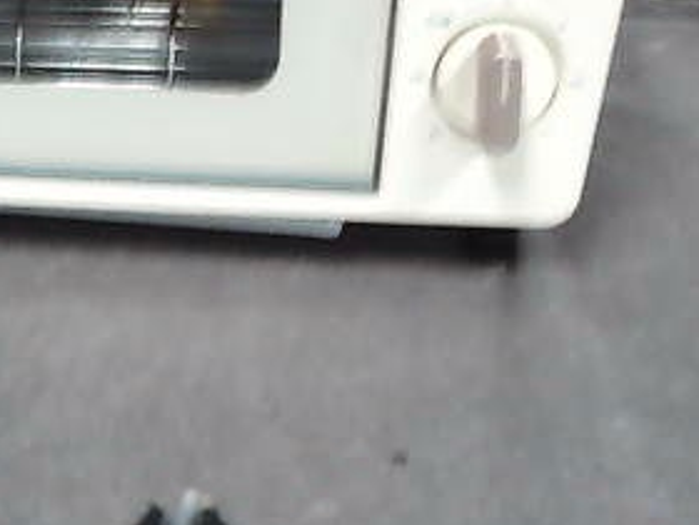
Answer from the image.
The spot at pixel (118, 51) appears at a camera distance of 14.0 in.
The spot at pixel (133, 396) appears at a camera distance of 13.0 in.
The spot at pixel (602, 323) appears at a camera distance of 15.3 in.
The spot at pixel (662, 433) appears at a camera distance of 13.4 in.
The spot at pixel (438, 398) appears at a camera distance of 13.6 in.
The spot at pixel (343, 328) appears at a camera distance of 14.6 in.
